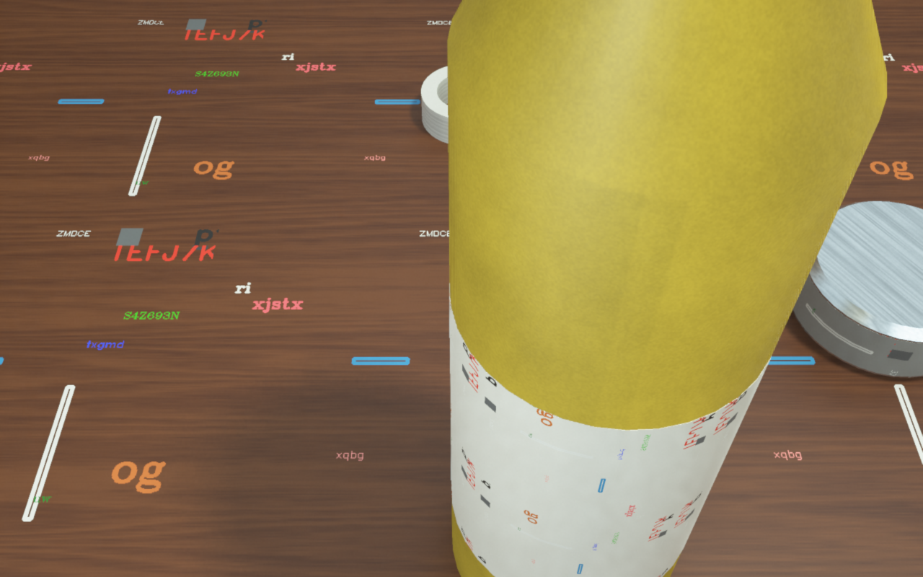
I want to know how far pixel (920, 363) is from the camera.
(A) 40.0 cm (B) 26.7 cm (C) 59.8 cm
=> A
I want to know how far pixel (911, 354) is from the camera.
(A) 39.5 cm (B) 23.6 cm (C) 14.1 cm
=> A
I want to know how far pixel (461, 430) is from the camera.
(A) 26.9 cm (B) 18.1 cm
=> A
